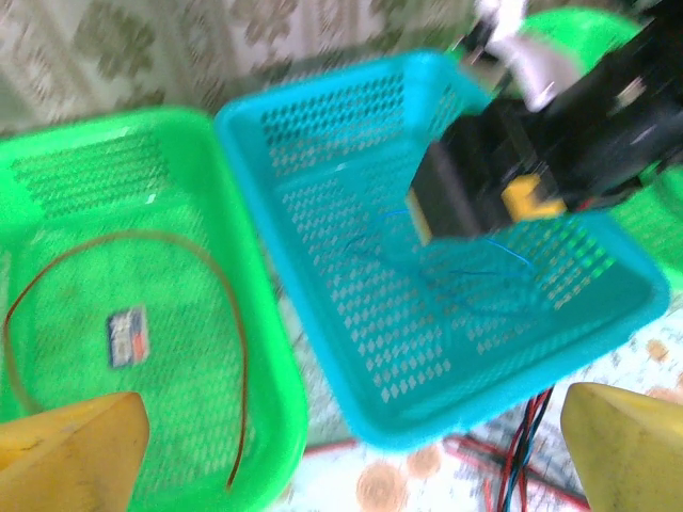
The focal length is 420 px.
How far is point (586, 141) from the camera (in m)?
0.20
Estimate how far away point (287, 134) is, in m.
0.45
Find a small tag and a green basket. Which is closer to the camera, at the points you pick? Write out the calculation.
Small tag: at (129, 334), depth ~ 38.2 cm
Green basket: at (86, 213), depth ~ 44.8 cm
Depths: 38.2 < 44.8
Closer: small tag
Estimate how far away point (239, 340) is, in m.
0.38
